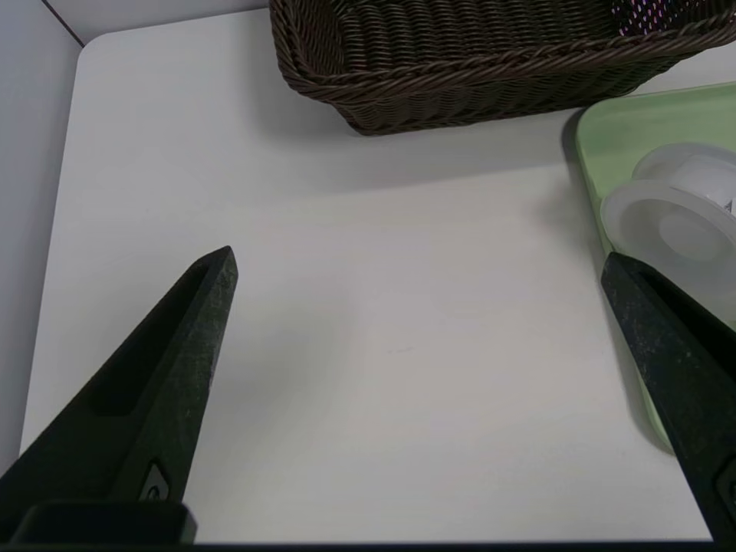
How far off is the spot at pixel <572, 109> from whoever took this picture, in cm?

approximately 39.3 cm

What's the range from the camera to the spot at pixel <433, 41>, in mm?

approximately 419 mm

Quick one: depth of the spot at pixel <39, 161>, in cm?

approximately 42.6 cm

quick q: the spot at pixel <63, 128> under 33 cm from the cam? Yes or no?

no

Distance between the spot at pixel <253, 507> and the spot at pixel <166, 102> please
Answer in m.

approximately 0.348 m

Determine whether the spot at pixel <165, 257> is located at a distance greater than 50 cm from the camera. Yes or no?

no

